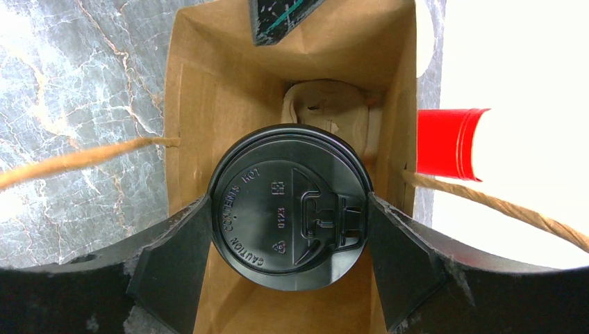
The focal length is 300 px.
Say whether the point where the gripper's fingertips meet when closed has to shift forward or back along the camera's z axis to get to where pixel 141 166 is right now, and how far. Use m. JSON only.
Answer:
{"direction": "forward", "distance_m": 0.143}

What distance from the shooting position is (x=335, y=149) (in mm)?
143

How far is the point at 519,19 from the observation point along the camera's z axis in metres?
0.537

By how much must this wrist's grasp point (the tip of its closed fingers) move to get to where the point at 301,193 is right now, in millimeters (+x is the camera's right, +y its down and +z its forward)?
(6, -5, -7)

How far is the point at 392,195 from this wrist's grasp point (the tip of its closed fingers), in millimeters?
76

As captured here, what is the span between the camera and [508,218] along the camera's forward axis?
23.19 inches

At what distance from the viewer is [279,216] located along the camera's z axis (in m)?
0.145

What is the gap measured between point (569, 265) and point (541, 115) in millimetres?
271

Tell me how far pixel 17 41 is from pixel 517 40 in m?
0.709

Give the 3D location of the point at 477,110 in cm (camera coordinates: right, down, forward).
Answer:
(25.8, -8.0, 41.6)

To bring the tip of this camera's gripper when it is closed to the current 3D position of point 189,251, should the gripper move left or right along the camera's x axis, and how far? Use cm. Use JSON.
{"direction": "left", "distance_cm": 3.6}

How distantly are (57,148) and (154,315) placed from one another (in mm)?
239

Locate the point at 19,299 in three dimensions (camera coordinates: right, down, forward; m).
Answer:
(-0.042, 0.020, 0.046)

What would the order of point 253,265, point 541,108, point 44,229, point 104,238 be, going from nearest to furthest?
point 253,265 → point 44,229 → point 104,238 → point 541,108

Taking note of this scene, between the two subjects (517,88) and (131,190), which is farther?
(517,88)

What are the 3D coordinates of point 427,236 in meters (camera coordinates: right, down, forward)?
(0.041, 0.021, 0.092)

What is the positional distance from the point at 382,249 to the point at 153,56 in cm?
27.6

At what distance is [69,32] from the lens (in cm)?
24.6

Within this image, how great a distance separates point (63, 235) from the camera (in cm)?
26.1

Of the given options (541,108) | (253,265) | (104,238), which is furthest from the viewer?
(541,108)

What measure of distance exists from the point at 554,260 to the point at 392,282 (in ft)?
2.077

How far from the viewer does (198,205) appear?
0.411 ft

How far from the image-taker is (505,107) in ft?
1.866

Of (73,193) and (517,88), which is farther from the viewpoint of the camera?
(517,88)

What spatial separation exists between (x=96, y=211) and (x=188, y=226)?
22.0 cm

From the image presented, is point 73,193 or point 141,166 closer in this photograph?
point 73,193

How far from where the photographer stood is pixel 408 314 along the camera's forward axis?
0.306 feet
